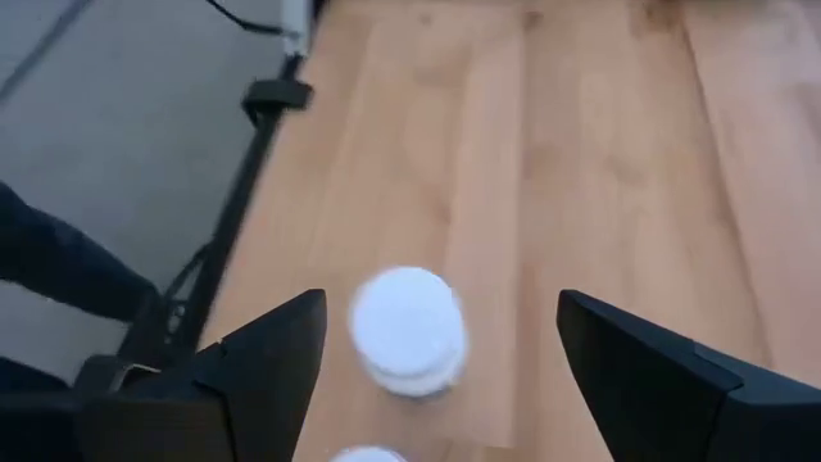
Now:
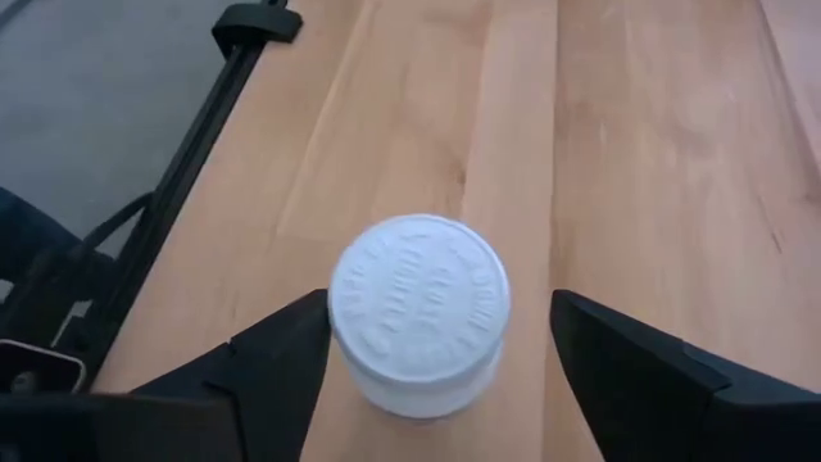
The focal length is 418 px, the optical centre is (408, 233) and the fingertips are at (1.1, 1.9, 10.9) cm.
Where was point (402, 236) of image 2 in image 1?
[399, 285]
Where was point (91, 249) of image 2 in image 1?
[171, 298]
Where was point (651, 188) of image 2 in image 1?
[596, 214]
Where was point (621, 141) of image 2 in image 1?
[574, 177]
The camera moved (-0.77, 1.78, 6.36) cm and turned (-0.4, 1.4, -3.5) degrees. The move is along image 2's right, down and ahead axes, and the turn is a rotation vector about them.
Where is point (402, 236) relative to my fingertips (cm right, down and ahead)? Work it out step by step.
Same point in image 1: (399, 285)
Lens distortion: small
With the camera's turn undone = (399, 285) rotated by (0.4, -1.4, 3.5) degrees = (386, 281)
Shift in y = 281 − 236 = 45 px
Pixels from centre = 281 − 233 = 48 px
Depth = (focal length × move down − pixels from centre × move ahead) / shift = (418 × 1.78 − 48 × 6.36) / 45 = (744.04 − 305.28) / 45 = 438.76 / 45 = 9.8 cm
Right of the camera = (x − centre x) × depth / focal length = (402 − 408) × 9.8 / 418 = -0.1 cm
Down from the camera = (y − centre y) × depth / focal length = (236 − 233) × 9.8 / 418 = 0.1 cm
From the fingertips = (right, down, depth) − fingertips = (-0.1, 0.1, 9.8) − (1.1, 1.9, 10.9) = (-1.2, -1.8, -1.1) cm
Between the fingers? no
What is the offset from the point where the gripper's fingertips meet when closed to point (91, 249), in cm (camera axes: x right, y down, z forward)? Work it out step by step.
Same point in image 1: (171, 298)
Lens distortion: small
With the camera's turn undone = (171, 298) rotated by (0.4, -1.4, 3.5) degrees = (154, 281)
Shift in x = 154 − 91 = 63 px
Pixels from centre = 154 − 408 = -254 px
Depth = (focal length × move right − pixels from centre × move ahead) / shift = (418 × (-0.77) − (-254) × 6.36) / 63 = (-321.86 − (-1615.44)) / 63 = 1293.58 / 63 = 20.5 cm
Right of the camera ≈ -15.7 cm
Down from the camera ≈ 0.8 cm
From the fingertips = (right, down, depth) − fingertips = (-15.7, 0.8, 20.5) − (1.1, 1.9, 10.9) = (-16.8, -1.1, 9.6) cm
Between the fingers? no
